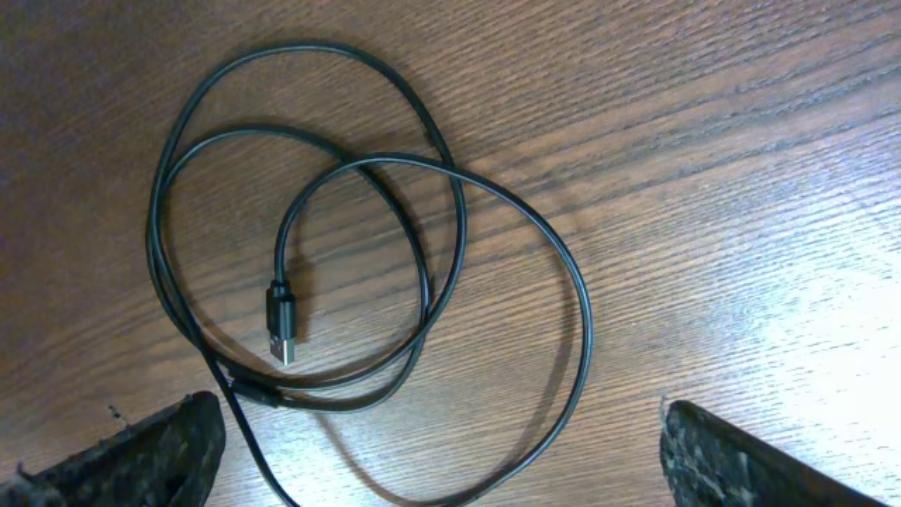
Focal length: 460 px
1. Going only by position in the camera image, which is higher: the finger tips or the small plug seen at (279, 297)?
The small plug seen at (279, 297).
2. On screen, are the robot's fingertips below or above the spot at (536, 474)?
Above.
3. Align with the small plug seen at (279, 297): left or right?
Left.
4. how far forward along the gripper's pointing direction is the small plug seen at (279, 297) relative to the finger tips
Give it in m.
0.083 metres.
